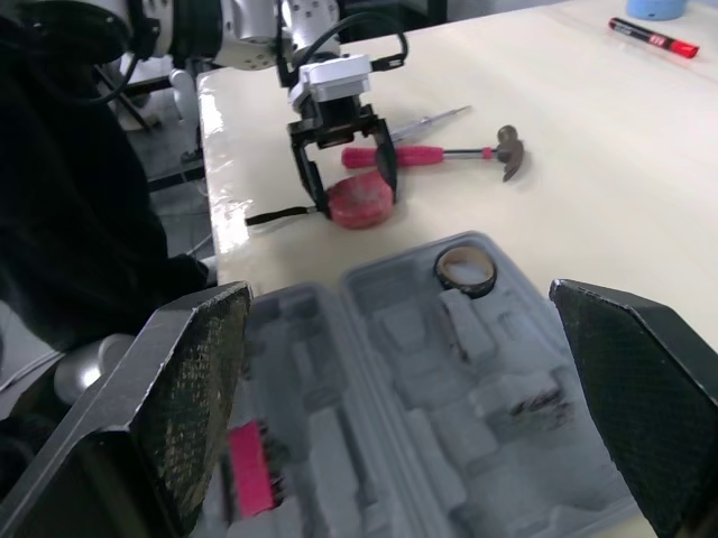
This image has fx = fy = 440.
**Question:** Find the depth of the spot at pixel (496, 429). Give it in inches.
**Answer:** Its depth is about 9.4 in.

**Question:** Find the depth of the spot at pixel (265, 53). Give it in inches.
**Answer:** Its depth is about 15.4 in.

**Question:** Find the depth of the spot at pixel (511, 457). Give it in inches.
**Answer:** Its depth is about 8.9 in.

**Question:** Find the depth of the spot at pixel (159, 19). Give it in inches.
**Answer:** Its depth is about 13.2 in.

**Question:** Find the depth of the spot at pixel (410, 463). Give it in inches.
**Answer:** Its depth is about 8.8 in.

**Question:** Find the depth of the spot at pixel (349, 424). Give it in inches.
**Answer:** Its depth is about 9.7 in.

